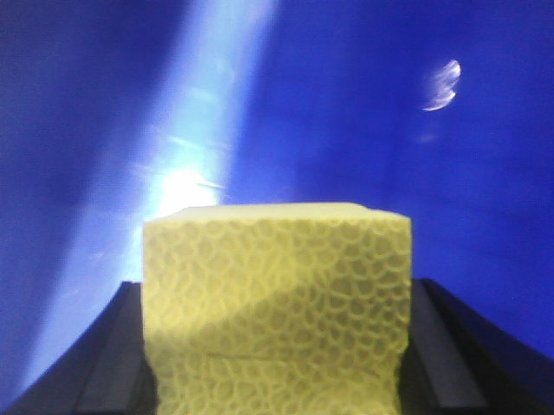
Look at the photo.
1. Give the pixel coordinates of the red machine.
I'd need a view that shows the red machine, and this one doesn't.
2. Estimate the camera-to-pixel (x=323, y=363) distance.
~3.4 inches.
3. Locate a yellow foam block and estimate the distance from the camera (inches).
(x=276, y=303), 3.4 inches
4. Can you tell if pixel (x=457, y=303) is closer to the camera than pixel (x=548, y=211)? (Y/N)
Y.
